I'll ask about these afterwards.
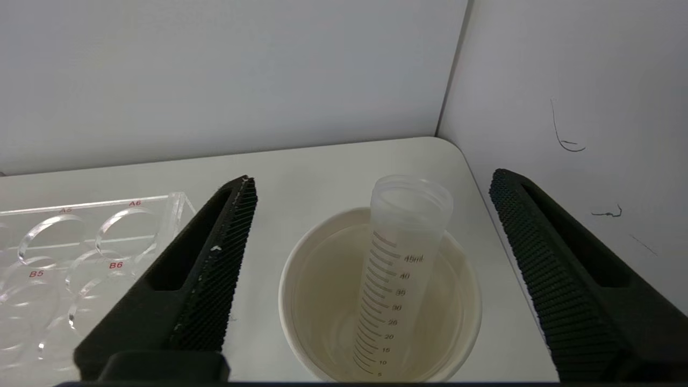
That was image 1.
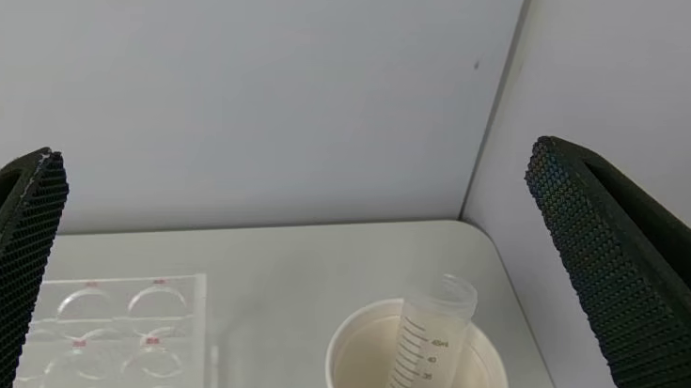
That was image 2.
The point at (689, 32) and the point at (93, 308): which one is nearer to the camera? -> The point at (689, 32).
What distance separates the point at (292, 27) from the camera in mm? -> 358 millimeters.
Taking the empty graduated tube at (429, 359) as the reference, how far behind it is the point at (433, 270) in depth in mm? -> 146 millimeters.
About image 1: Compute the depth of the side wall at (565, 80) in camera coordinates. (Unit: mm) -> 166 millimeters.
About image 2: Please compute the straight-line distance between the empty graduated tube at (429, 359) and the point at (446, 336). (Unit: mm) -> 13 millimeters.
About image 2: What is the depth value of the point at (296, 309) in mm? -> 400 millimeters.
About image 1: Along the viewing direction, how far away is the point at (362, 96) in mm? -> 294 millimeters.
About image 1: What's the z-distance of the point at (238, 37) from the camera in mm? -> 240 millimeters.
